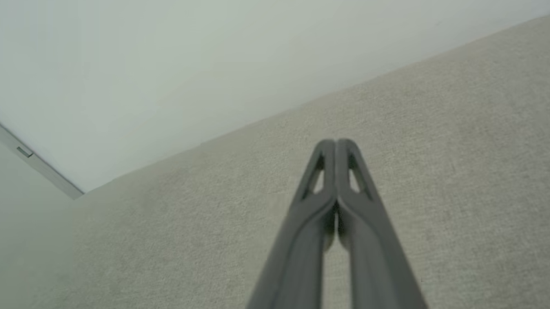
Report the depth value at the spot at pixel <482, 272>. In cm, please.
19.3 centimetres
Between the spot at pixel <407, 232> and the spot at pixel <138, 45>, what's closest to the camera?
the spot at pixel <407, 232>
Tell me how far into the scene the spot at pixel <32, 22> sits, measured from the camera. In cm, please.
73.9 centimetres
How far is the spot at pixel <164, 125> from me, looking through this camera? In cm, please.
83.5 centimetres
Could you estimate how far the spot at pixel <475, 84> is from the camera? In cm, please.
32.1 centimetres
How far into the scene is the spot at pixel <362, 107>, counting from the camera? In cm, please.
41.1 centimetres
